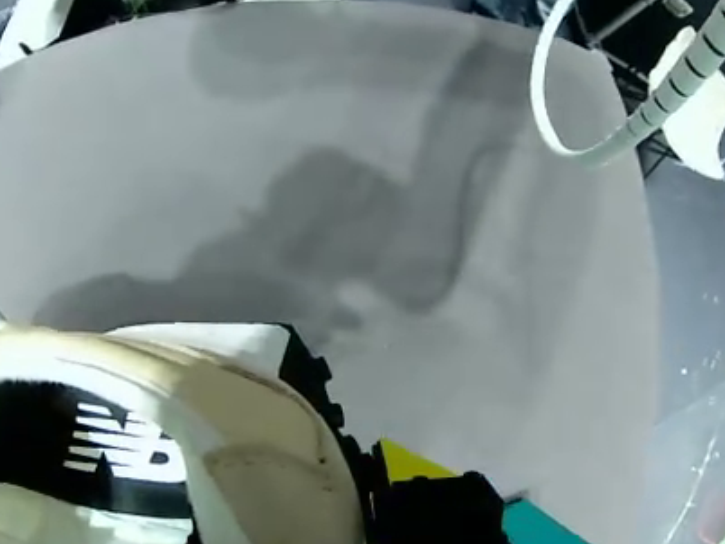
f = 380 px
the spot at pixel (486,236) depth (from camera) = 38.9 centimeters
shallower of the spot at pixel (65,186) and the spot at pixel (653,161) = The spot at pixel (65,186)
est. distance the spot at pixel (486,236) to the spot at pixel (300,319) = 20.9 centimeters
